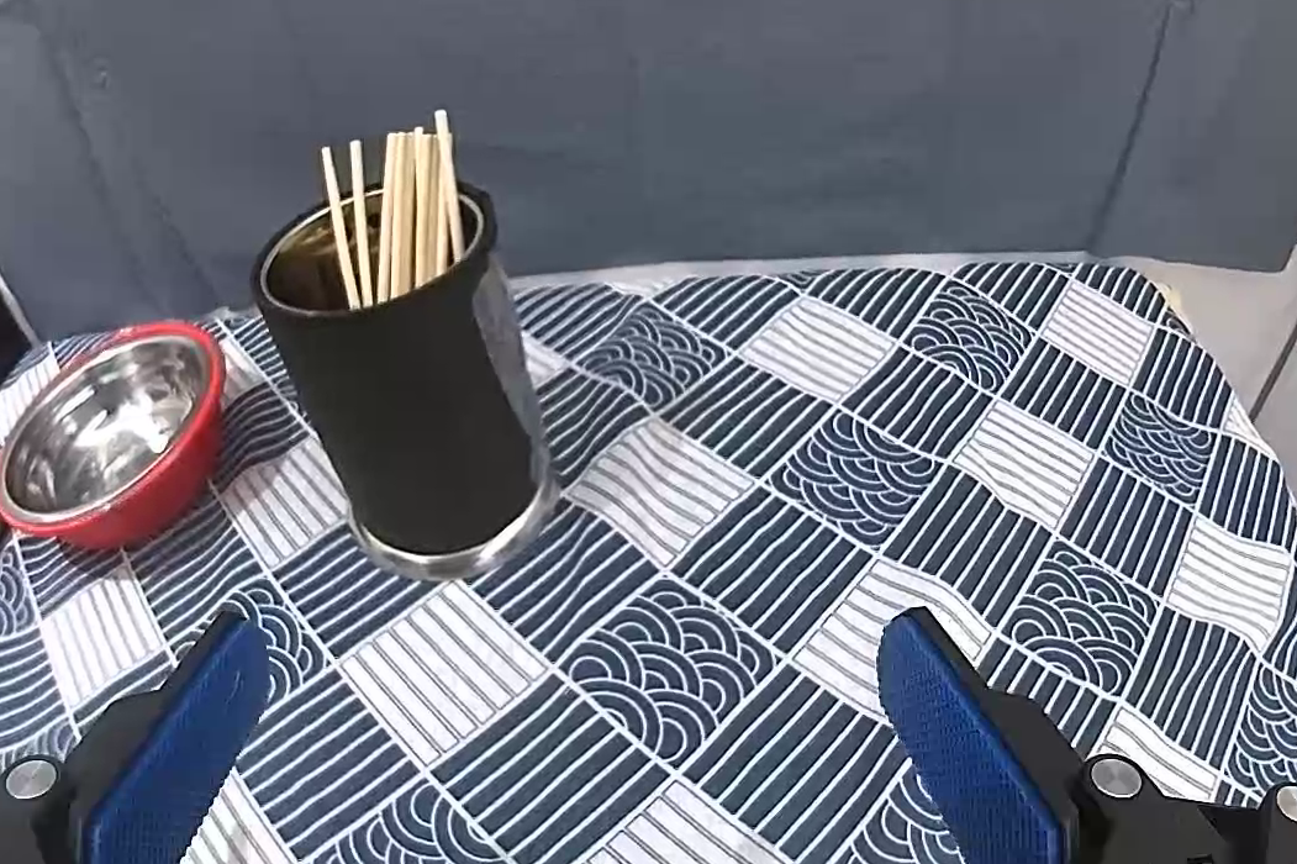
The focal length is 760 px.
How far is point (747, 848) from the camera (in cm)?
26.0
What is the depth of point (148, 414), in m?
0.466
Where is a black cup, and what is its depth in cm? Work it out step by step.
Position in the image: (417, 400)
Opposite edges: (304, 411), (524, 360)
Span in pixels = sqrt((524 - 304)**2 + (411 - 360)**2) = 226 px
Actual span ~ 9.9 cm
Depth = focal length * actual span / span in pixels = 760 * 9.9 / 226 = 33.3 cm
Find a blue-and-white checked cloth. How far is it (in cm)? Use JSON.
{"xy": [568, 857], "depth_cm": 26.8}
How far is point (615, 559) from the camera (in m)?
0.369
